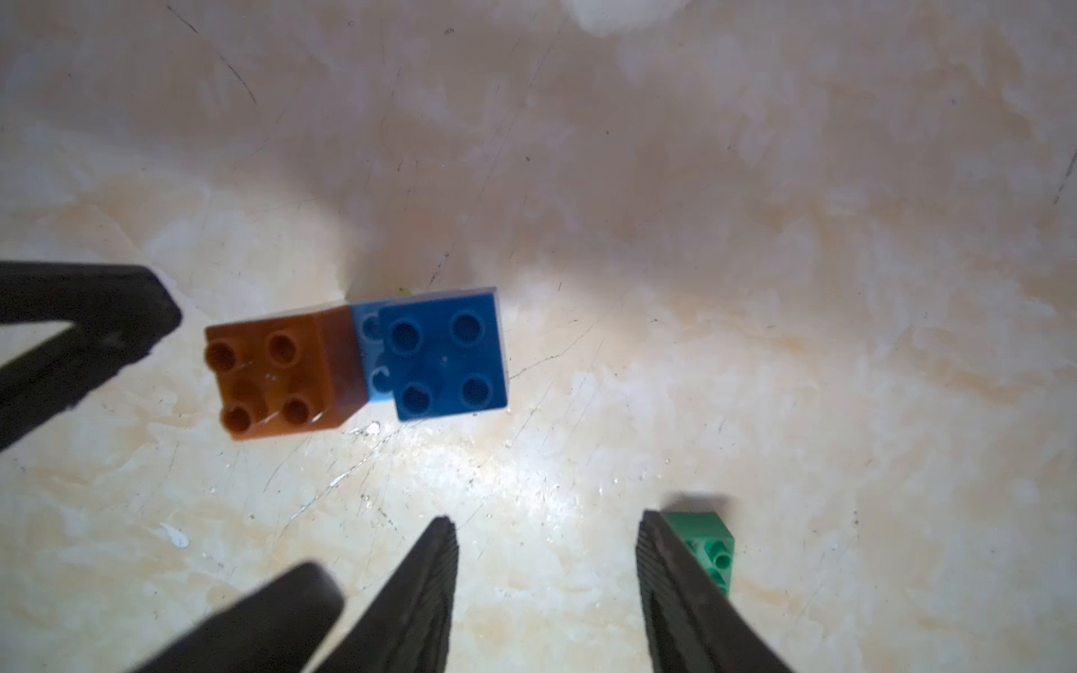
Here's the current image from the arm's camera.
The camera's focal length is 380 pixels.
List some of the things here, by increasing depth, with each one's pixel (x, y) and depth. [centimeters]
- blue toy brick: [443, 353], 10.1 cm
- orange toy brick: [277, 376], 10.3 cm
- blue toy brick: [366, 317], 11.6 cm
- green toy brick: [707, 536], 18.3 cm

